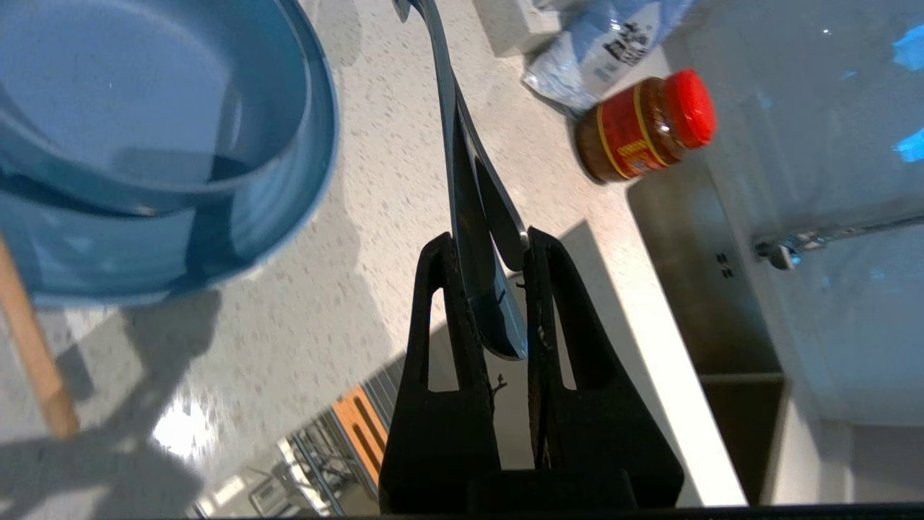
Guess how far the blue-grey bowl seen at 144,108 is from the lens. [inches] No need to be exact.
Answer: Maybe 8 in.
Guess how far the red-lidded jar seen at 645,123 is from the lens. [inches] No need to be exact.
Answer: Maybe 16 in.
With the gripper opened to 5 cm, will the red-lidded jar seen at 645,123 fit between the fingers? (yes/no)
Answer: no
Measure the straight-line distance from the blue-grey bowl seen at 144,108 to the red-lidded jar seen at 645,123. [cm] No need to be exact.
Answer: Just about 36 cm.
